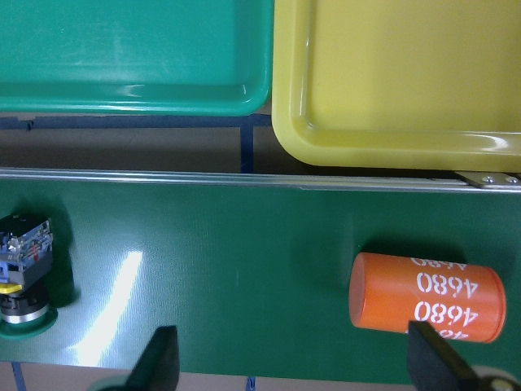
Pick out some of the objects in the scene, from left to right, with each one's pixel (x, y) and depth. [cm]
- green plastic tray: [186, 57], 28.4 cm
- yellow plastic tray: [414, 84], 27.9 cm
- orange cylinder: [461, 301], 21.8 cm

